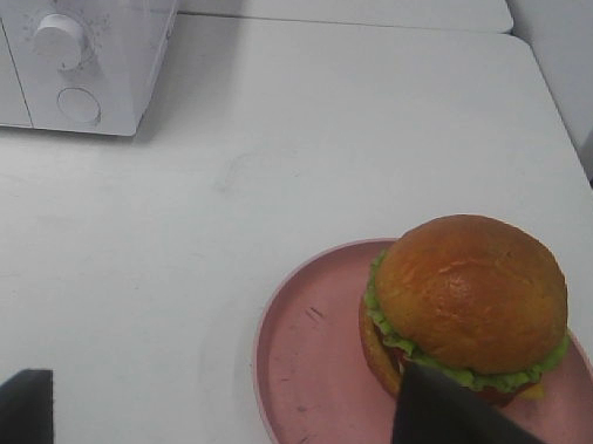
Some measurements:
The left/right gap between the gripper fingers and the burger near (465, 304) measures 13 cm right.
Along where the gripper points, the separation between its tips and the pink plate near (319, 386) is 22 cm.
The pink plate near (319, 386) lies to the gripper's right.
